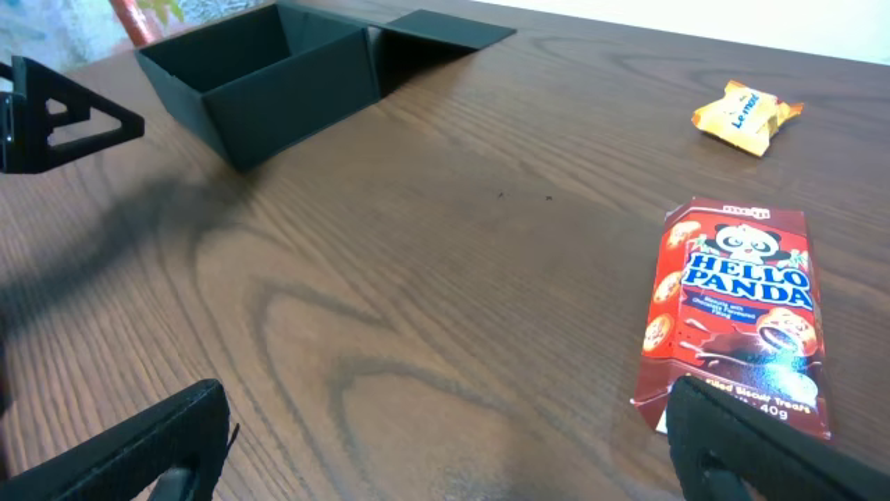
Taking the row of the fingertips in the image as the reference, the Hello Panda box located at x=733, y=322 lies above it.
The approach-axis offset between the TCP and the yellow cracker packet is 30.7 centimeters.
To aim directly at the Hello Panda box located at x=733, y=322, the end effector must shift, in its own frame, down.
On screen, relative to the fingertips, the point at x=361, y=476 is lower.
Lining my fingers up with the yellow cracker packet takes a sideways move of 24.5 centimeters right.
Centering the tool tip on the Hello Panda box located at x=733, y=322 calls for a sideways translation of 13.7 centimeters right.
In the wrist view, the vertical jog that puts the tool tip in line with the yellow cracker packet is 1.6 centimeters up.
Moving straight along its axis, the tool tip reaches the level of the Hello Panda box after 10.6 centimeters.
